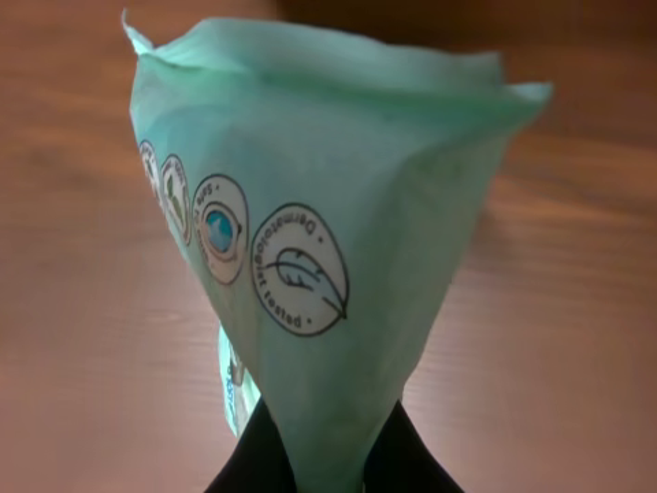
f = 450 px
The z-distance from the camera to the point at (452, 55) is 135 mm.
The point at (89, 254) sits 168 mm from the camera.
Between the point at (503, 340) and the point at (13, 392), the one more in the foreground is the point at (503, 340).
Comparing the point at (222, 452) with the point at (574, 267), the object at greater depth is the point at (222, 452).
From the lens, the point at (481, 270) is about 159 mm away.
